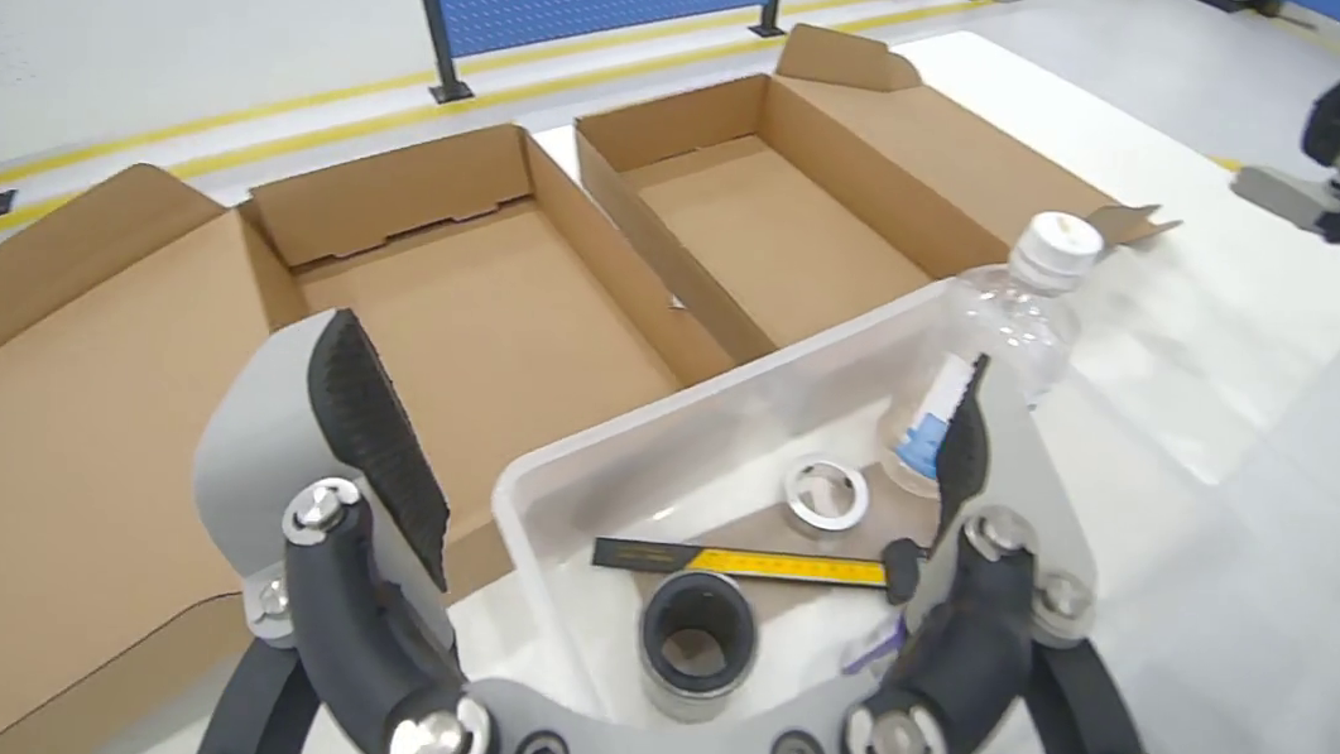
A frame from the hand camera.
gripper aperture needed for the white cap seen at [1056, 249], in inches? Maybe 1.2 inches.
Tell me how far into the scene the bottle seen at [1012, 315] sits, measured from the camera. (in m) It's roughly 0.281 meters from the lens.
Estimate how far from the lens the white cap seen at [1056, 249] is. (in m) It's 0.248 meters away.
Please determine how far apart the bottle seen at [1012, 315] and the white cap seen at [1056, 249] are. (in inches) Straight line: 1.7 inches.
